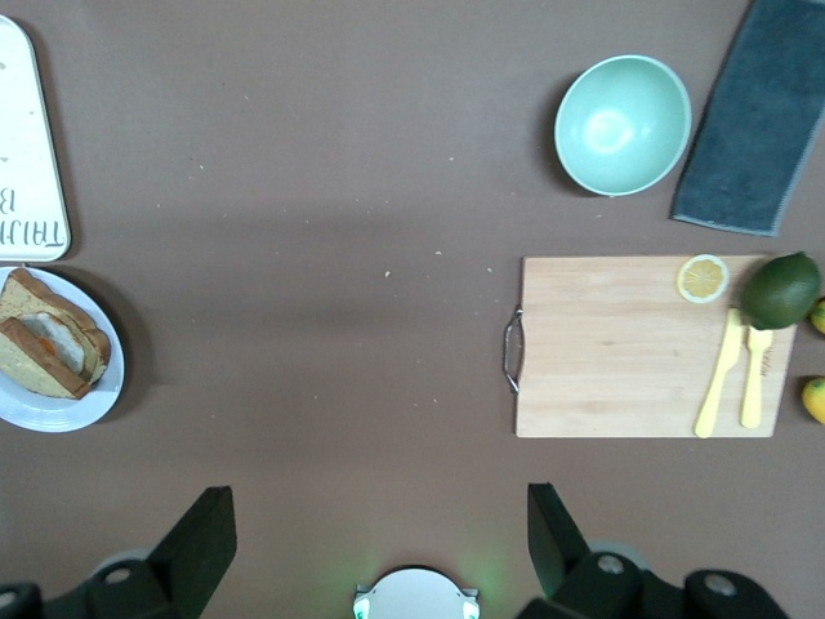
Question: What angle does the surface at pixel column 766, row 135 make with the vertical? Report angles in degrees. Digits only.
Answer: 89

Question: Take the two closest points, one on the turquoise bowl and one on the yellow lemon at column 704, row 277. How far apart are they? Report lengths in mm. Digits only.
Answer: 112

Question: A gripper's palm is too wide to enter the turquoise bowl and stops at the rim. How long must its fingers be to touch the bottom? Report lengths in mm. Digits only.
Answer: 38

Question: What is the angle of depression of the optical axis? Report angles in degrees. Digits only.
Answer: 73

